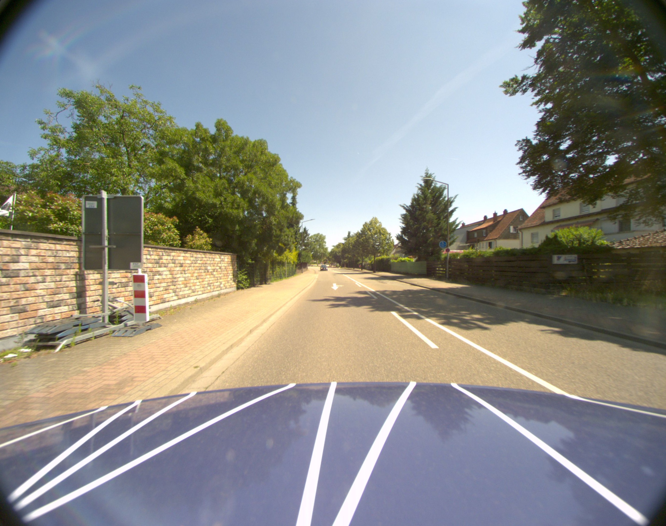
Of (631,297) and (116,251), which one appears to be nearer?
(116,251)

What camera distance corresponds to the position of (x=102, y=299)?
544cm

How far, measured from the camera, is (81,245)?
4.94m

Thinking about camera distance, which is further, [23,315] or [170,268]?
[170,268]

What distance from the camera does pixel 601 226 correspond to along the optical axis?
2483 cm

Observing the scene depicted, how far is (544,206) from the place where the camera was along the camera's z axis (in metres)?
31.3

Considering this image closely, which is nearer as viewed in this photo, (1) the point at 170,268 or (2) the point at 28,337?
(2) the point at 28,337

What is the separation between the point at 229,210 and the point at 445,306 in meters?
10.9

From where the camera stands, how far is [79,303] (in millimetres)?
5019

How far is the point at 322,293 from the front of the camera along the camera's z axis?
44.1ft

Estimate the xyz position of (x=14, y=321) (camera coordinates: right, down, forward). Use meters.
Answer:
(-5.46, 0.95, 4.00)

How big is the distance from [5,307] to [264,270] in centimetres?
1386

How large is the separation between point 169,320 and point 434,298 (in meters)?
10.6

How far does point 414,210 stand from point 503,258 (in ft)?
40.8

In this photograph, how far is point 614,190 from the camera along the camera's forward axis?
12300 mm

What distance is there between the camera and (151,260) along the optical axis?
696 centimetres

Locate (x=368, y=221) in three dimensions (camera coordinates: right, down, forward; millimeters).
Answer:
(5604, -7279, 38905)

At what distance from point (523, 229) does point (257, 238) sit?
39.2m

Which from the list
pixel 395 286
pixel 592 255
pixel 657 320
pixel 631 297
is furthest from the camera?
pixel 395 286

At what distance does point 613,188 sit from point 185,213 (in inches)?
870

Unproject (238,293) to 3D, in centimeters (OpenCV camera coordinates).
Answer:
(-500, 148, 1225)

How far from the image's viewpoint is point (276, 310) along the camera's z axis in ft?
27.0

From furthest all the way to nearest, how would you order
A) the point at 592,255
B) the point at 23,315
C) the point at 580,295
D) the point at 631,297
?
the point at 592,255 > the point at 580,295 > the point at 631,297 > the point at 23,315
